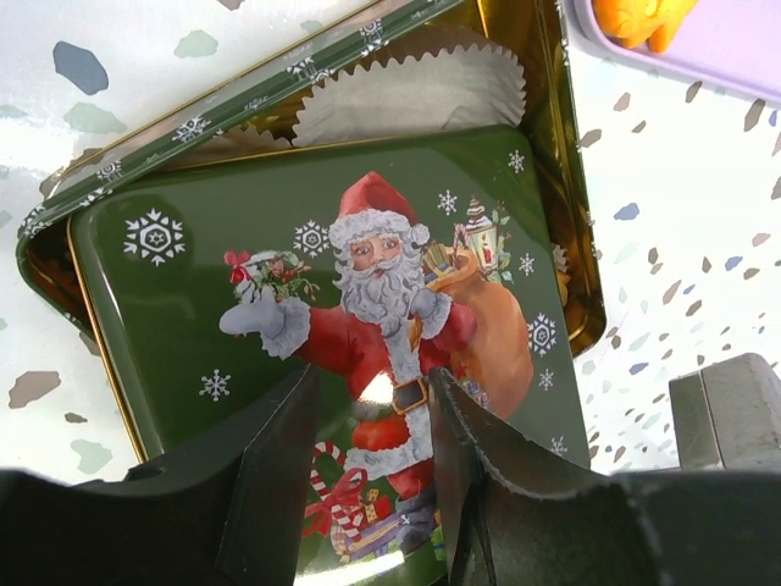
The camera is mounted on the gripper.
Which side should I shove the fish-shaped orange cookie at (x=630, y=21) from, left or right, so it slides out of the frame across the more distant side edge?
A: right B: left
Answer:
A
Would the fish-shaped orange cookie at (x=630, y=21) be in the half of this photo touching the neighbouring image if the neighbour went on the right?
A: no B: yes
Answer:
B
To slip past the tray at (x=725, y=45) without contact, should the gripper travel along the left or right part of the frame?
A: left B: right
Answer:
A
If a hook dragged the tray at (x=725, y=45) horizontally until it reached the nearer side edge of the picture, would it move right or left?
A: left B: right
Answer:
B
